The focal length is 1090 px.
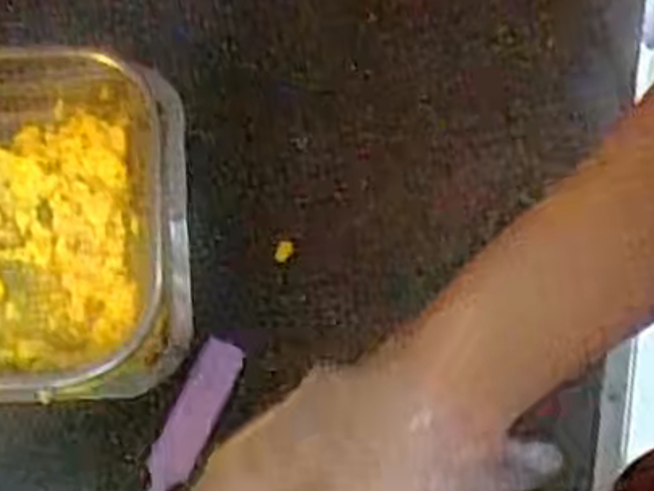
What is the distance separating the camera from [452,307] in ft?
1.237

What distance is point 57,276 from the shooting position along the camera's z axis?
0.614 m

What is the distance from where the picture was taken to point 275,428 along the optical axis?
1.267 ft

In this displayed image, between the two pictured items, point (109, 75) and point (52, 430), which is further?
point (109, 75)

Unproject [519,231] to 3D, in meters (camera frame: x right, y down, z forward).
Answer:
(0.066, -0.005, 0.390)

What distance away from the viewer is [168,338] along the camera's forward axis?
1.944 feet

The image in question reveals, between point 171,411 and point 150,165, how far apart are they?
14.2 cm

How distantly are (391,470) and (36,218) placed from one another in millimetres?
344

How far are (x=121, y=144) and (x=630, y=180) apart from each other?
1.099 ft

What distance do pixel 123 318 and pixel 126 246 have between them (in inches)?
1.71

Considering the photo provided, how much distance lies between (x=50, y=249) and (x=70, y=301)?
4.0cm

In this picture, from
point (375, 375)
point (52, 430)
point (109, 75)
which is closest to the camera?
point (375, 375)

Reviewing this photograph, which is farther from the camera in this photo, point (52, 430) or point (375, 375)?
point (52, 430)

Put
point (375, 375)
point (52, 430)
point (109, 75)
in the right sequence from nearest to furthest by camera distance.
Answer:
point (375, 375) → point (52, 430) → point (109, 75)

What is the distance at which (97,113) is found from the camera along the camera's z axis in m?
0.647

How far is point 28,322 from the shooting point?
60.1 centimetres

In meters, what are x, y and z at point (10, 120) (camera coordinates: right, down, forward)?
(-0.194, -0.077, 0.656)

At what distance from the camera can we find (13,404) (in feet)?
1.850

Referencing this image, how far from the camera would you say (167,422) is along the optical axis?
1.911 ft

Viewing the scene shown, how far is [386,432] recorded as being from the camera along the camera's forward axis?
14.43 inches

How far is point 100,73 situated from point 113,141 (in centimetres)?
4.0

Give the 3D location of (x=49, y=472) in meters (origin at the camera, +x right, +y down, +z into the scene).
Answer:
(-0.146, 0.120, 0.561)

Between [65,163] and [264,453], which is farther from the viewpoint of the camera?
[65,163]
